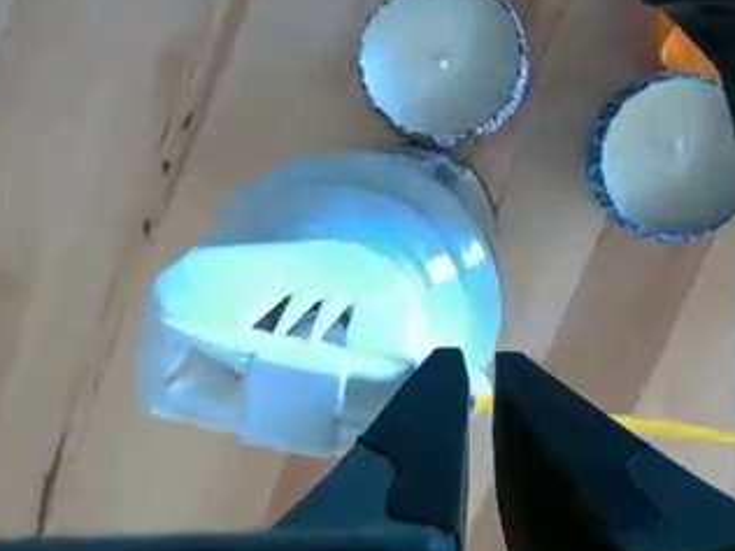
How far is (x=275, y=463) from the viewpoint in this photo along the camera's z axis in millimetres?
341

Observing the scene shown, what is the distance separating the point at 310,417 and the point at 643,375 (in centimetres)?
21.4

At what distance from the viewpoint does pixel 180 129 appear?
0.322 metres

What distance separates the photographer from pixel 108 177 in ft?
1.085

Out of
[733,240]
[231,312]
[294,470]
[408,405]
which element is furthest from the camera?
[294,470]

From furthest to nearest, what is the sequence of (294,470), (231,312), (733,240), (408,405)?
(294,470) > (733,240) > (231,312) > (408,405)

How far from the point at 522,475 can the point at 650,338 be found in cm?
24.7

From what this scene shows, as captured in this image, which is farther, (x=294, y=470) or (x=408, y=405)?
(x=294, y=470)

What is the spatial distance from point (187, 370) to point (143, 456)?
23.0cm

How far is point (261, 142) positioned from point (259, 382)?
0.198 metres

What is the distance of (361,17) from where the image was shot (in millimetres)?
302

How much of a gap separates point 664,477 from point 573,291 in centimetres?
24.8

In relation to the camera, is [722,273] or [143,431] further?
[143,431]

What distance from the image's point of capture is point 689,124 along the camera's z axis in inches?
10.23

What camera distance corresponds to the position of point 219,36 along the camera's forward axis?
313 millimetres

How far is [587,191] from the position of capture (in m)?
0.300

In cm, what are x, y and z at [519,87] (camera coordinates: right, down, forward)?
(5.5, -6.8, 26.8)

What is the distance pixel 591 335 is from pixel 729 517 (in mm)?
257

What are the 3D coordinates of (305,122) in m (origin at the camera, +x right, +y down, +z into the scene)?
(-0.025, -0.064, 0.313)

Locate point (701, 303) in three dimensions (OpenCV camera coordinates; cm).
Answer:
(13.7, 1.1, 30.0)

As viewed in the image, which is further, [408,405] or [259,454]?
[259,454]

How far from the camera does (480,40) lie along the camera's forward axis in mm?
266

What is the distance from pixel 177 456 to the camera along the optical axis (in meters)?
0.347
